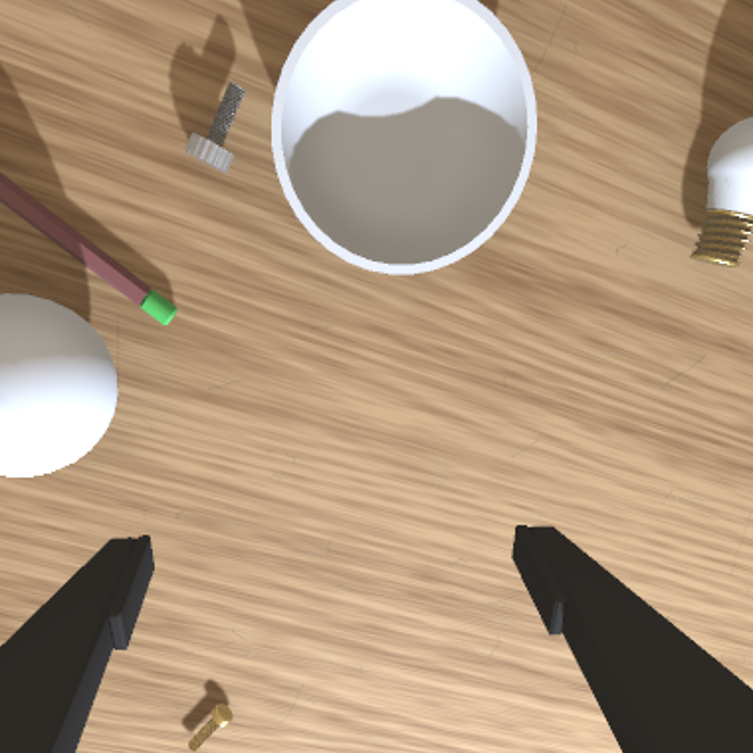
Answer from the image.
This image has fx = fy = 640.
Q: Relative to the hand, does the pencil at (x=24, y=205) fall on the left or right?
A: left
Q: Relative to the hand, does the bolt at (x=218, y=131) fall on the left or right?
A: left
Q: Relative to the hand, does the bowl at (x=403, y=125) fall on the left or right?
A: right
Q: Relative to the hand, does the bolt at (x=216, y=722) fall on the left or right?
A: left
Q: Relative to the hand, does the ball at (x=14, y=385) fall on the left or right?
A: left
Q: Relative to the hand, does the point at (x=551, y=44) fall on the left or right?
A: right
